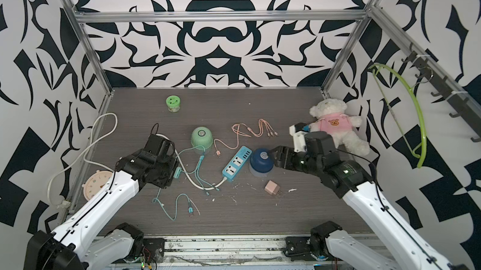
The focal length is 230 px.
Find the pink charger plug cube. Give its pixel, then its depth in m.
(272, 188), 0.865 m
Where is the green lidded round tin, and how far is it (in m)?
(173, 102), 1.099 m
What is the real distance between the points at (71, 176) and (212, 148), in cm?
59.5
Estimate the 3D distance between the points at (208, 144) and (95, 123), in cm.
59.7
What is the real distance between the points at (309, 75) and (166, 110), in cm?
77.2
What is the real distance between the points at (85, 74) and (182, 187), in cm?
67.4
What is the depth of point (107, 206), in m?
0.47
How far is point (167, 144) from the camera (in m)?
0.65
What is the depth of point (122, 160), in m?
0.58
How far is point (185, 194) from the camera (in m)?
0.87
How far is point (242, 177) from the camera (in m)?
0.91
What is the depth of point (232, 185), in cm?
89.8
